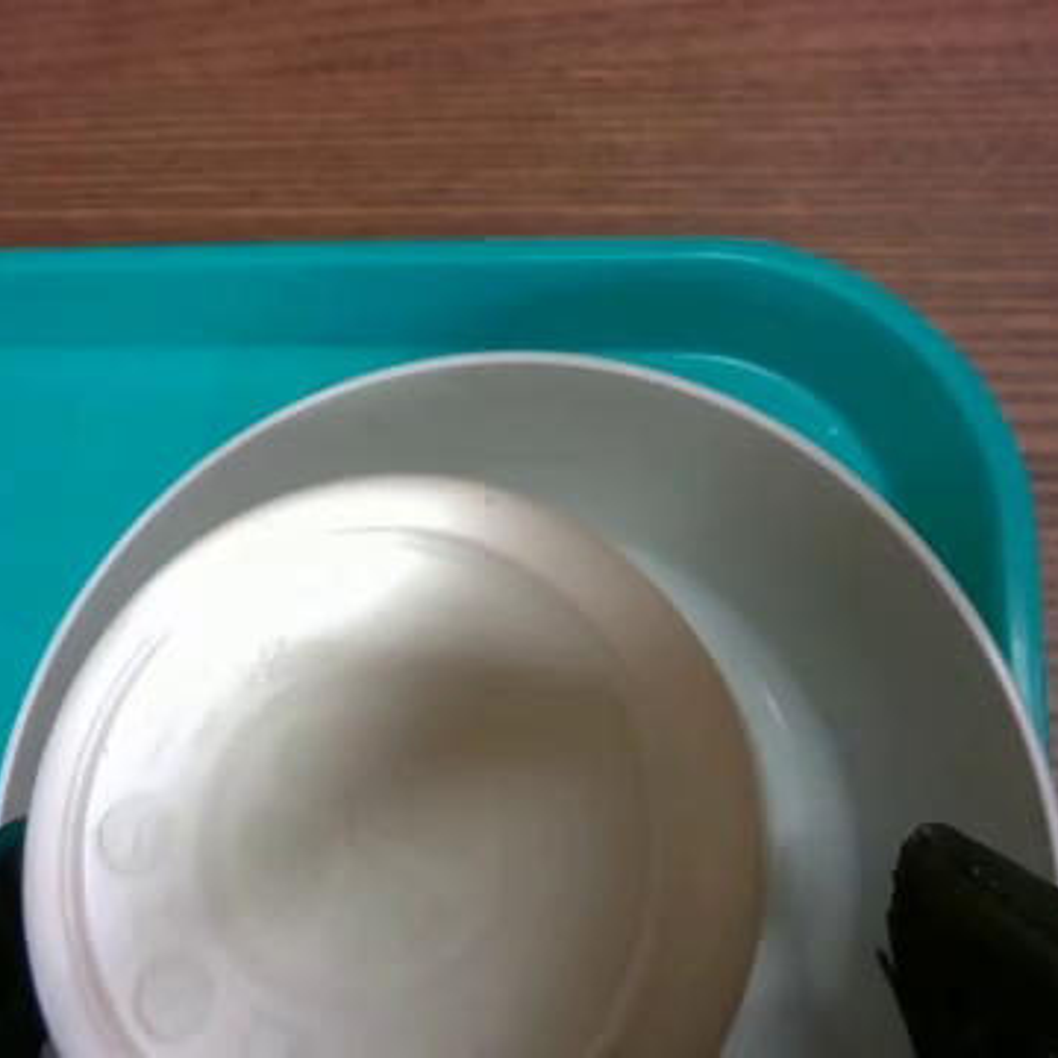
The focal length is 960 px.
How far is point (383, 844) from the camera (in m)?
0.076
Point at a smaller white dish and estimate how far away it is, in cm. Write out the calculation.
Position in the image: (398, 827)
Endpoints: (42, 767), (753, 767)
Apparent size = 753 - 42 = 711 px
True size ~ 5.7 cm
Distance from the camera = focal length * true size / apparent size = 960 * 5.7 / 711 = 7.7 cm
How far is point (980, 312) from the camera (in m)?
0.161
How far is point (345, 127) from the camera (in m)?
0.198
